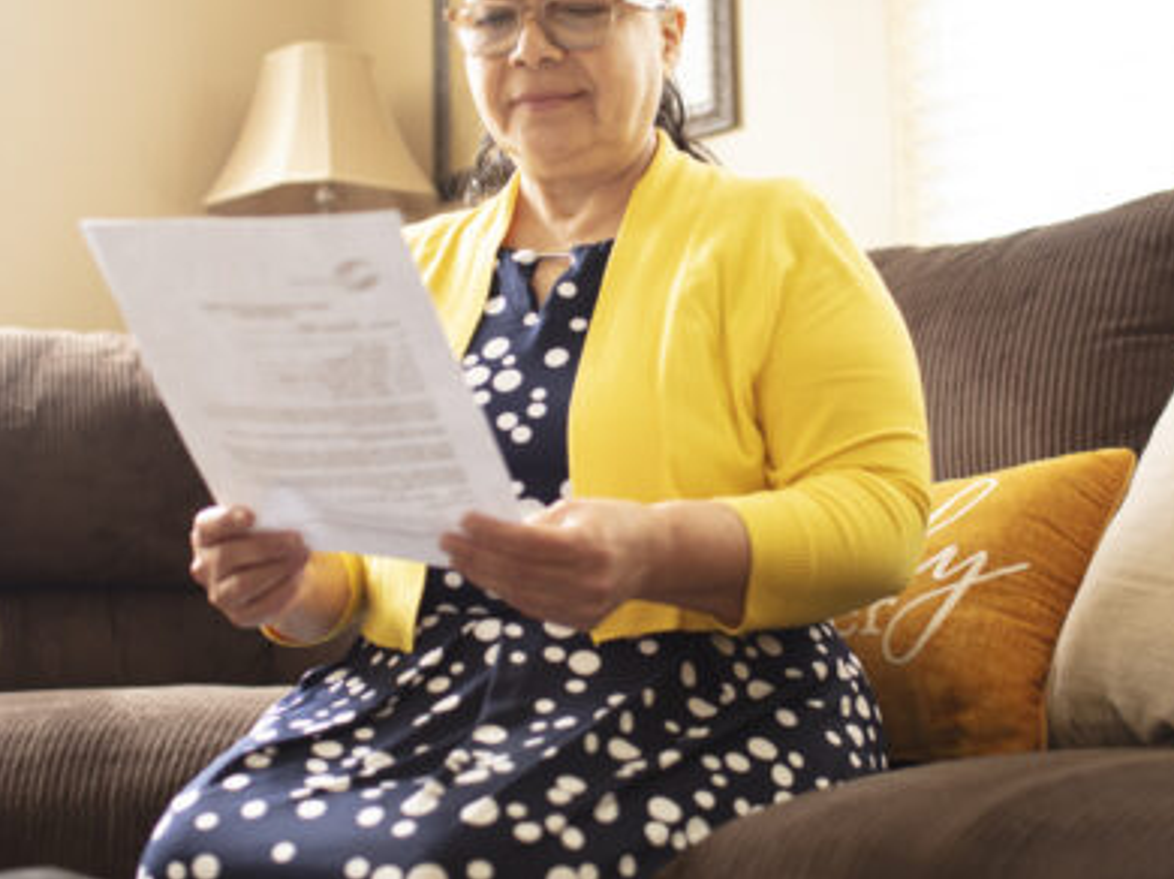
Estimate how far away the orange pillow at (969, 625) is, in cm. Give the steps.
Edge pixels: (1133, 453), (893, 760)
Physical size ≈ 33.5 cm
Size in pixels = √((1133 - 893)² + (760 - 453)²) = 390 px
Focal length ≈ 1480 px
Distance from the camera = focal length × physical size / size in pixels = 1480 × 33.5 / 390 = 127.1 cm
